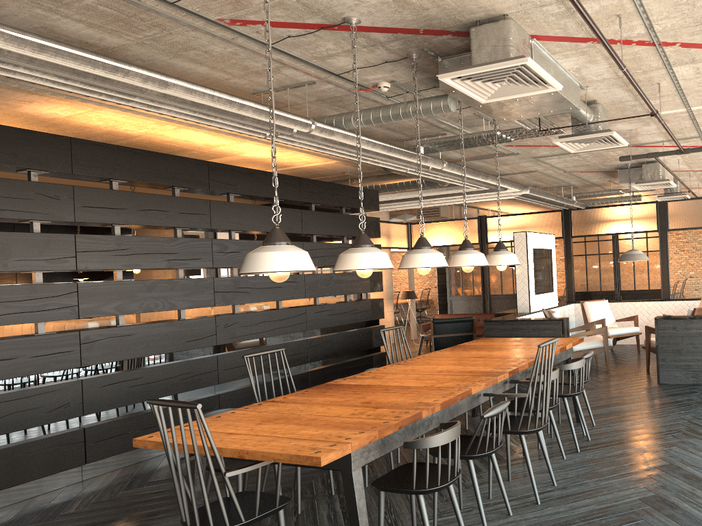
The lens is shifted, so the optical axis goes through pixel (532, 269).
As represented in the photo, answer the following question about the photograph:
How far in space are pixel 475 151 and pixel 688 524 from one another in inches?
216

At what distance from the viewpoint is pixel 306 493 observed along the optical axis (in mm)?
4042

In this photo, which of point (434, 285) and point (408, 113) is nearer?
point (408, 113)

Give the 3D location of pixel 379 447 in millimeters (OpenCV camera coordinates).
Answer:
(-730, 861, 2742)

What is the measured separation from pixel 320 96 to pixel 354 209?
303 centimetres

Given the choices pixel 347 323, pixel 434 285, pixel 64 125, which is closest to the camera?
pixel 64 125

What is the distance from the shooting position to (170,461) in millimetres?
2484

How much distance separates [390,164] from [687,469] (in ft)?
13.9

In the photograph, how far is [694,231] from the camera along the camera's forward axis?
15579 mm

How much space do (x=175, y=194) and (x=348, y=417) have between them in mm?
3811

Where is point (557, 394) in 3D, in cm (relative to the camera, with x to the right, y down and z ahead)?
(20, 96, 438)

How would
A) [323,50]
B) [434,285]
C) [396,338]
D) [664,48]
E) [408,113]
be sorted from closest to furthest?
1. [323,50]
2. [664,48]
3. [408,113]
4. [396,338]
5. [434,285]

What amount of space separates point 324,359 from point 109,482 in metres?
2.72

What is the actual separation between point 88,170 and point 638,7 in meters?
4.48

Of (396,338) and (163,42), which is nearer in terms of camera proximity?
(163,42)

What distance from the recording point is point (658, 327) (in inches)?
280

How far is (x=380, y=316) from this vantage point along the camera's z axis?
809cm

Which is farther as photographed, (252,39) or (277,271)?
(252,39)

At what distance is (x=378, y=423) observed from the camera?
280 centimetres

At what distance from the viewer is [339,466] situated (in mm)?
2583

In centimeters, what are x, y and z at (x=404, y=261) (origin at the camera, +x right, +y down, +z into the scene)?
(-90, -5, 400)

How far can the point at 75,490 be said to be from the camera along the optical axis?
4.35m

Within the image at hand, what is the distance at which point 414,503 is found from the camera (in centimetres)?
313
